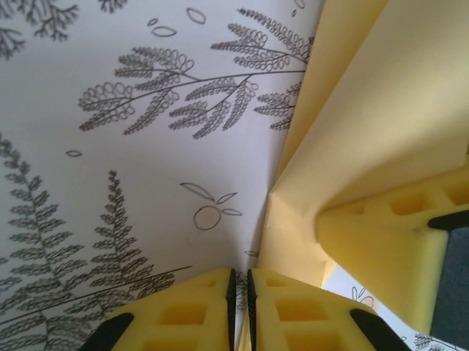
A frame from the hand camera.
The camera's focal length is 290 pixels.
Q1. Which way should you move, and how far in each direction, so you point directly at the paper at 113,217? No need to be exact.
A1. Jog 36 millimetres left and 27 millimetres up.

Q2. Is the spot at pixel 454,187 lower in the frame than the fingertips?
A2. No.

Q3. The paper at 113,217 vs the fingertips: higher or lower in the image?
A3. In the image, the paper at 113,217 appears higher than the fingertips.

